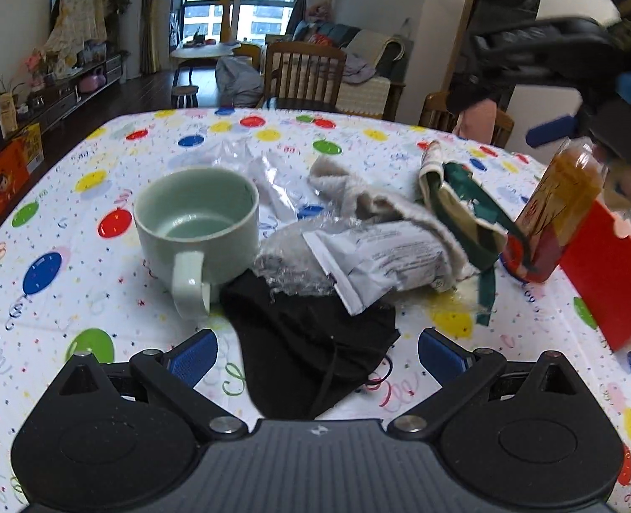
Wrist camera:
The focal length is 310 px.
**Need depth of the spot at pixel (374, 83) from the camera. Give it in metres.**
1.715 metres

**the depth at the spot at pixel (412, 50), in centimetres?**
168.9 centimetres

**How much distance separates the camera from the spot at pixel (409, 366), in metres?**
0.212 metres

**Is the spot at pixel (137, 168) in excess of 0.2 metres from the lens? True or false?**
true

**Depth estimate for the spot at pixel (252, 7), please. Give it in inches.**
135.7 inches

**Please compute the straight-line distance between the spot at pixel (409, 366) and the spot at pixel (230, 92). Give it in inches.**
98.4 inches

